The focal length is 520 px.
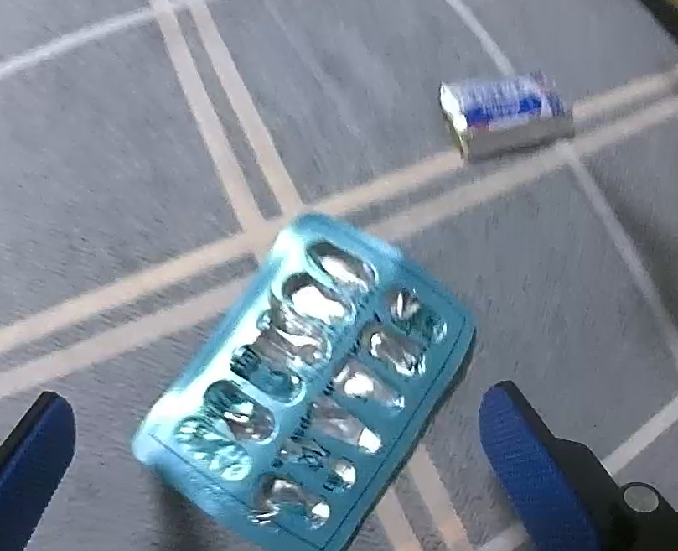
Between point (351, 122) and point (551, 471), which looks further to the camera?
point (351, 122)

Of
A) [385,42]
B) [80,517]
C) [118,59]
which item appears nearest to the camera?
[80,517]

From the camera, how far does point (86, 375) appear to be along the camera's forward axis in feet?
0.493

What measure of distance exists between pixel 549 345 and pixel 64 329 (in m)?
0.168

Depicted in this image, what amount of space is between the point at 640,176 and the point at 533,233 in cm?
7.3

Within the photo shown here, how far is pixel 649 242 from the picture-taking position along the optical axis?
0.197 m

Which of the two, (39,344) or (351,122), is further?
(351,122)

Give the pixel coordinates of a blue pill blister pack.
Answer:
(310, 389)

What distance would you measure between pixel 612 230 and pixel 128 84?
0.683 ft

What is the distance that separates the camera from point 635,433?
16.9 cm

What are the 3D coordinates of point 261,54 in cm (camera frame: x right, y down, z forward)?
(-3.1, -9.2, 20.0)

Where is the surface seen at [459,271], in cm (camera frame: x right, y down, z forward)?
(4.3, -0.1, 18.1)

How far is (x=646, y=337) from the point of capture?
183mm

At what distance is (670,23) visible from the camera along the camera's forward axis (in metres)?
0.250

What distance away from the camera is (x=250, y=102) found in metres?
0.191

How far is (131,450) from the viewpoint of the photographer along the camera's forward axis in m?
0.145

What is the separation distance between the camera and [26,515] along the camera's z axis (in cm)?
7.4

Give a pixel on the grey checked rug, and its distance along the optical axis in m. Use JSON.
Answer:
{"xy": [44, 134], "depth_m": 0.174}
